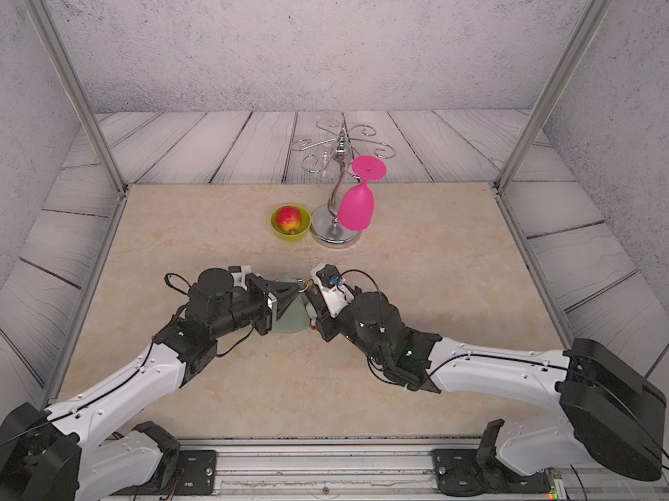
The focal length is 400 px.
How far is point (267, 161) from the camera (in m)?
1.204
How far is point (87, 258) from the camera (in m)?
1.093
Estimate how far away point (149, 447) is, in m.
0.626
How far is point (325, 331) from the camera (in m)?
0.720
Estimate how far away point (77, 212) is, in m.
1.040
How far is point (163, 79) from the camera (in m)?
1.009
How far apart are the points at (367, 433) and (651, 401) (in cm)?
48.4
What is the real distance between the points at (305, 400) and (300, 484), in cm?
14.7
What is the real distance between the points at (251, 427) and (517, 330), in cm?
64.2
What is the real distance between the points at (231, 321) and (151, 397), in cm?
17.4
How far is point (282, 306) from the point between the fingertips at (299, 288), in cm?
6.0
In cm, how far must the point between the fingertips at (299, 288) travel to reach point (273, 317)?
8.8
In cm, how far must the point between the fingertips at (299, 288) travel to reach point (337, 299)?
10.2
